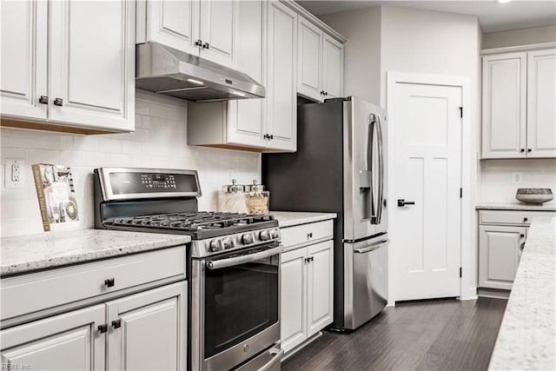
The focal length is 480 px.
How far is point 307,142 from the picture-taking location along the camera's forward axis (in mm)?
3723

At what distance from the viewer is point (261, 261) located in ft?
8.25

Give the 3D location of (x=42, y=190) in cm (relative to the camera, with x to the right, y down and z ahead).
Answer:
(-103, 2, 209)

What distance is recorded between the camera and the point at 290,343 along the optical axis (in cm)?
298

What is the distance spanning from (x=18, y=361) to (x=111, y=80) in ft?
4.09

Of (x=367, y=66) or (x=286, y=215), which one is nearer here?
(x=286, y=215)

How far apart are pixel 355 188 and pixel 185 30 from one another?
5.60 ft

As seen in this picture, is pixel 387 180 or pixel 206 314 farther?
pixel 387 180

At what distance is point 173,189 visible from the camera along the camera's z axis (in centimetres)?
281

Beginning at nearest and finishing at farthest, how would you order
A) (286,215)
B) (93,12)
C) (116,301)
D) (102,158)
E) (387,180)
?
(116,301) → (93,12) → (102,158) → (286,215) → (387,180)

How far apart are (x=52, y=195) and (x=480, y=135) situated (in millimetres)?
4260

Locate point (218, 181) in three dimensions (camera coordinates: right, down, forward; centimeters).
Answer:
(-42, -3, 339)

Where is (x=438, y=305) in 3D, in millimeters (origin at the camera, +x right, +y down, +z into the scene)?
(1458, 1090, 4367)

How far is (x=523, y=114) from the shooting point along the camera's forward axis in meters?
4.82

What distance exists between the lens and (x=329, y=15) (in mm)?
4703

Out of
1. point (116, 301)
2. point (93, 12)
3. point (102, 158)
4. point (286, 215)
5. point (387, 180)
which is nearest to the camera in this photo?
point (116, 301)

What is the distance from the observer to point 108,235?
81.9 inches

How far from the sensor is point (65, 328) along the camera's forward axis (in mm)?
1556

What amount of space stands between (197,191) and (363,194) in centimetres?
138

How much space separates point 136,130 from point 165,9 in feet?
2.25

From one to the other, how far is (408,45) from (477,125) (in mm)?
1087

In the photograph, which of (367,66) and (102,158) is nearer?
(102,158)

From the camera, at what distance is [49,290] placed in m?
1.50
